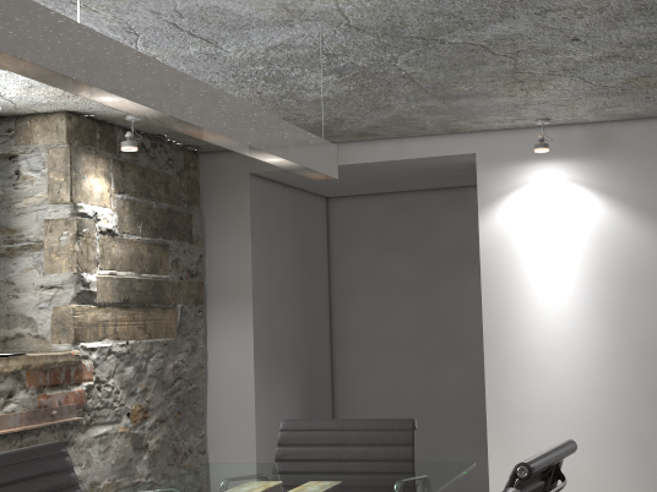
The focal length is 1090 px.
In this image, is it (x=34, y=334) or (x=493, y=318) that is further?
(x=493, y=318)

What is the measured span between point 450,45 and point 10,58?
2298 millimetres

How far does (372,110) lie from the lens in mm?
5124

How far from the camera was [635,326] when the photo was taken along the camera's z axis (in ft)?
17.8

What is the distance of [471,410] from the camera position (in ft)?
23.1

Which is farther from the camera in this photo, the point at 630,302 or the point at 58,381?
the point at 630,302

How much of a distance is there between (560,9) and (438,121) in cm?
197

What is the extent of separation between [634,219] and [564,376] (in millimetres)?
881

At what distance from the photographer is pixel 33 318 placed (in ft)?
16.2

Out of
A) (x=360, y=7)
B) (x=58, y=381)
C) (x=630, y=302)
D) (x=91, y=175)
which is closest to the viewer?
(x=360, y=7)

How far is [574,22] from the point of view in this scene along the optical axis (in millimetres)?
3645

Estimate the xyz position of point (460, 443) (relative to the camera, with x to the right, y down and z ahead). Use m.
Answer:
(0.86, 1.29, 7.05)

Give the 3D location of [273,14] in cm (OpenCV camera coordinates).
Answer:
(-17, -74, 349)

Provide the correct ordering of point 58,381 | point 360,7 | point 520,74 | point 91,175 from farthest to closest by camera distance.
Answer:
point 91,175
point 58,381
point 520,74
point 360,7

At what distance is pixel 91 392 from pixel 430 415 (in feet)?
9.20

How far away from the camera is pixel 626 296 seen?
5.45 metres

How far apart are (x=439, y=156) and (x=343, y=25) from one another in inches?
88.7

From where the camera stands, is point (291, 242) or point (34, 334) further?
point (291, 242)

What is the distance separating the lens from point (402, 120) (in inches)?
212

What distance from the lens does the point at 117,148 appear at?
17.4ft

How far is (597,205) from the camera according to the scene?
5.52m

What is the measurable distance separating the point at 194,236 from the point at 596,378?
90.8 inches

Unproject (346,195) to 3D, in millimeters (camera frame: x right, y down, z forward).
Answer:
(122, -344, 7346)
